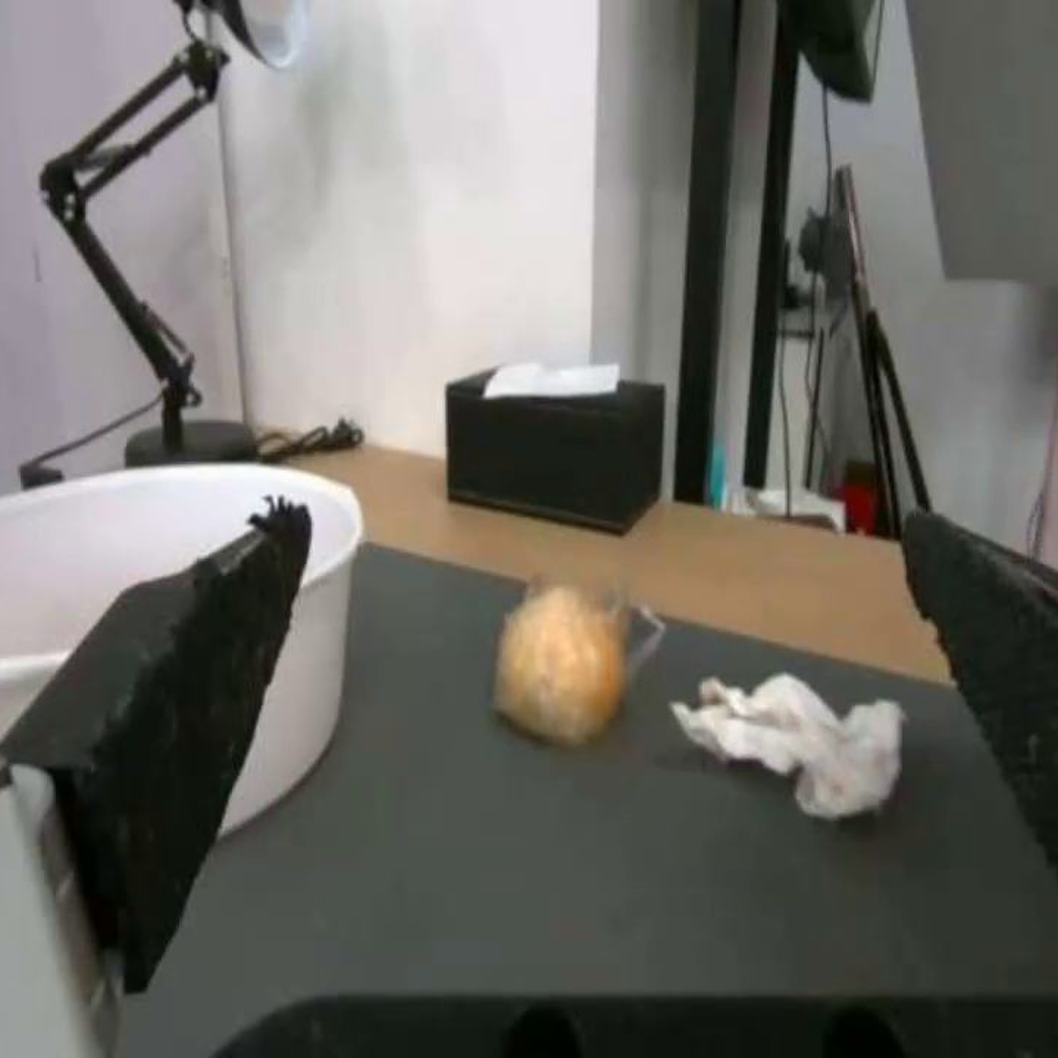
Prompt: Determine whether the ball is wider than 15 centimeters.
Response: No

Prompt: What's the depth of the tissue in this frame? Answer in centimeters. Roughly is fine. Tell me briefly.
Response: 38 centimeters from the camera.

Prompt: How far into the scene is the ball, counting from the camera? Answer in centimeters. Roughly is fine. Tell me briefly.
Response: I'd say 40 centimeters.

